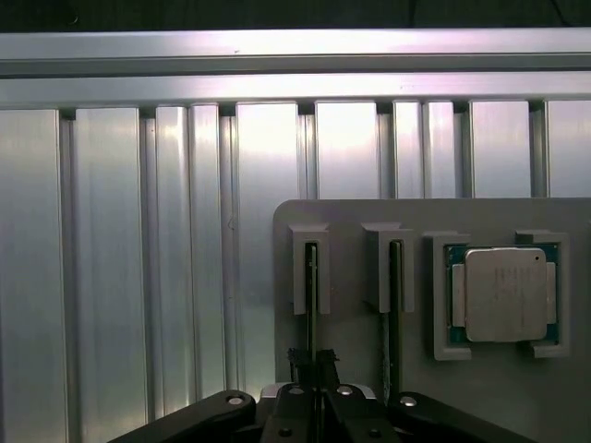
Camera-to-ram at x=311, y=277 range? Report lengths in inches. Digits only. 6.0
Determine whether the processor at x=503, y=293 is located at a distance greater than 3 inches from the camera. yes
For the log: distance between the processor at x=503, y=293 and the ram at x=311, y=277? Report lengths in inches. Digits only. 3.5
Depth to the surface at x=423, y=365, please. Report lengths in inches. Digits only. 6.9
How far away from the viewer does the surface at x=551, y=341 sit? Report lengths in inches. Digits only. 6.6
